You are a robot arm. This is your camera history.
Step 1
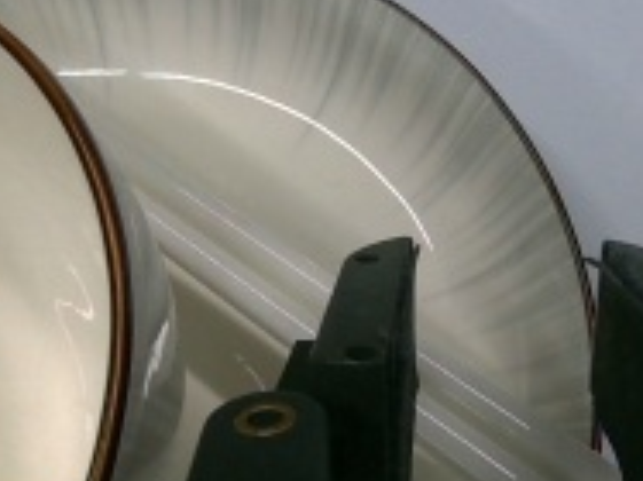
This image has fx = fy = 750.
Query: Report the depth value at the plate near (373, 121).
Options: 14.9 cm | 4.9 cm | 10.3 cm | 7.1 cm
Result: 14.9 cm
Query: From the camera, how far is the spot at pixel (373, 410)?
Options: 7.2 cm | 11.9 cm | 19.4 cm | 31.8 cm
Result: 7.2 cm
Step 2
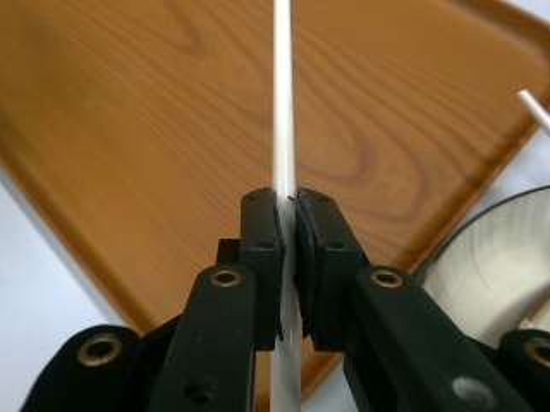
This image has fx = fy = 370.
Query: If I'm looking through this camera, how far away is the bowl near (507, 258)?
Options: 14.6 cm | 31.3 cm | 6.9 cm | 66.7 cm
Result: 14.6 cm
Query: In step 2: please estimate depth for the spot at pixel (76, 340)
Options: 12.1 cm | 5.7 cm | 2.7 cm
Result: 5.7 cm
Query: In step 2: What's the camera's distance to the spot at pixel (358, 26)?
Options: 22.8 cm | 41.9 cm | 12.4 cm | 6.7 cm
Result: 22.8 cm
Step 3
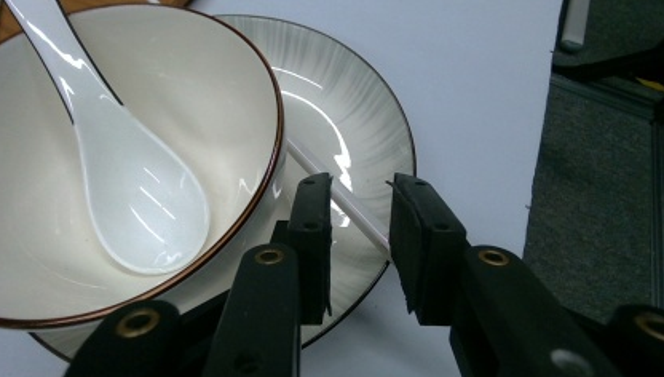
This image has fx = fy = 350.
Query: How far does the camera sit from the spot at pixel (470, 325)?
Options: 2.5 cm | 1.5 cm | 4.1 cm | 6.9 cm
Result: 6.9 cm
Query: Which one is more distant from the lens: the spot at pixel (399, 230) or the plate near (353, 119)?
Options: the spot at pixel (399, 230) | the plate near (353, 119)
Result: the plate near (353, 119)
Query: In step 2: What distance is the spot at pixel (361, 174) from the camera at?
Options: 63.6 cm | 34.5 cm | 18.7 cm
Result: 18.7 cm
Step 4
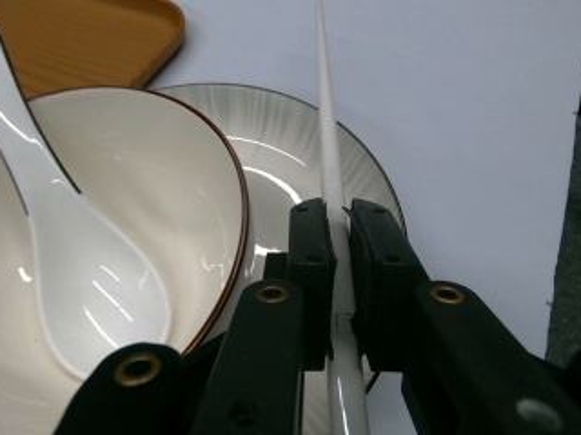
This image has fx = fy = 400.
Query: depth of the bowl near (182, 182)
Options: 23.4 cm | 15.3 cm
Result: 15.3 cm
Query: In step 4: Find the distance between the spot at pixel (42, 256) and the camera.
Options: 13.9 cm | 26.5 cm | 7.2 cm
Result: 13.9 cm
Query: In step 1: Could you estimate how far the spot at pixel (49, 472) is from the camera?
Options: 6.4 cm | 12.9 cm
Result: 12.9 cm
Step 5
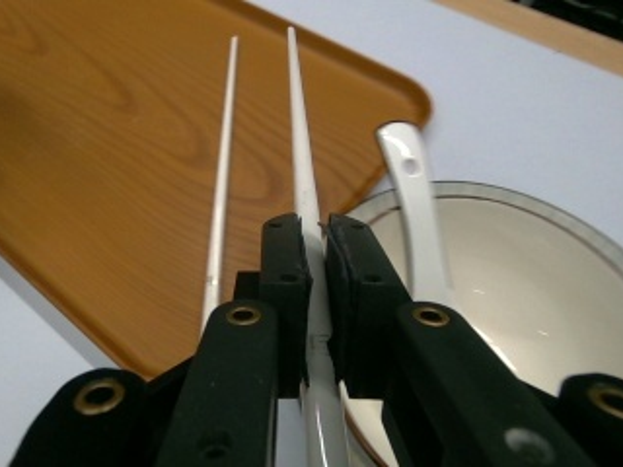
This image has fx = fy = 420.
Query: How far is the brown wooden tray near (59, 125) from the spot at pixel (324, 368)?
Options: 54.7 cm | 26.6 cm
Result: 26.6 cm
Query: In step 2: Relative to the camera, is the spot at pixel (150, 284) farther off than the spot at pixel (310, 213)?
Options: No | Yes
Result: Yes
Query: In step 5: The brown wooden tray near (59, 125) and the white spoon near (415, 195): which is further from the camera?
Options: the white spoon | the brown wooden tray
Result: the brown wooden tray
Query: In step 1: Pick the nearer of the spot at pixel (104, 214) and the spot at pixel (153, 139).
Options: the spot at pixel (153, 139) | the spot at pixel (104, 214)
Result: the spot at pixel (104, 214)
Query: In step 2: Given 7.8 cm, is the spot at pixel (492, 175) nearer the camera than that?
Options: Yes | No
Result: No
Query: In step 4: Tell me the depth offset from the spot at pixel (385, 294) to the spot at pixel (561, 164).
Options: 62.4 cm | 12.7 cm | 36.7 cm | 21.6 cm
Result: 12.7 cm
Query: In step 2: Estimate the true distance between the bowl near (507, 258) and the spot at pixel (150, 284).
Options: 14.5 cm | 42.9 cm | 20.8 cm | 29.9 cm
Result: 14.5 cm
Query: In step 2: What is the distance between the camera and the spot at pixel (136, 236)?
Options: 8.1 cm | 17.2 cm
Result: 17.2 cm
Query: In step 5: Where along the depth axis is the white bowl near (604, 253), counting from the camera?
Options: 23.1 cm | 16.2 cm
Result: 16.2 cm
